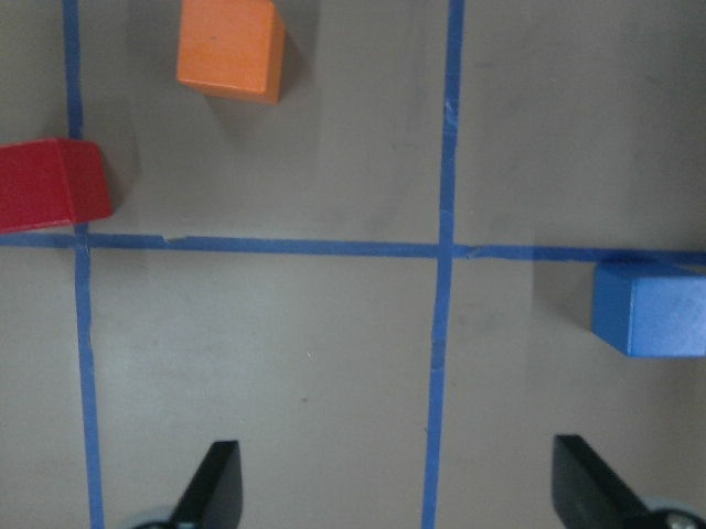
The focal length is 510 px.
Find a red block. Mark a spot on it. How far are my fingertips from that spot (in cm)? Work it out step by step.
Where the fingertips would meet: at (392, 449), depth ≈ 16.0 cm
Red block: at (52, 179), depth ≈ 28.9 cm
Ahead = object depth - fingertip depth = 28.9 - 16.0 = 12.9 cm
Right of the fingertips ≈ -18.3 cm
Down from the fingertips ≈ -10.6 cm
Distance = √(ahead² + right² + down²) = √(12.9² + (-18.3)² + (-10.6)²) = 24.8 cm
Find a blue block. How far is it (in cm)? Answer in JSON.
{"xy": [648, 303], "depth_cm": 30.3}
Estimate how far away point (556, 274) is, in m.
0.351
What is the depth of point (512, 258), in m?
0.349
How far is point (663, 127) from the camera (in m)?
0.334
